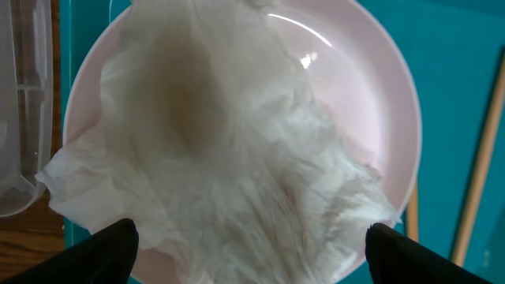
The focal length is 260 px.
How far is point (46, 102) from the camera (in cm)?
13.6
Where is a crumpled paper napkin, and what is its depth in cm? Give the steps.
Pixel: (222, 173)
Endpoints: (176, 265), (292, 56)
Size in pixels = sqrt((292 - 176)**2 + (265 - 56)**2) = 239 px
Actual size ~ 13.6 cm
Distance from the camera = focal length * actual size / size in pixels = 260 * 13.6 / 239 = 14.8 cm
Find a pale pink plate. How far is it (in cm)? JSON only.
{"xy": [371, 95], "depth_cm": 15.2}
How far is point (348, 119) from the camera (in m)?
0.156
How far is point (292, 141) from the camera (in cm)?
14.3
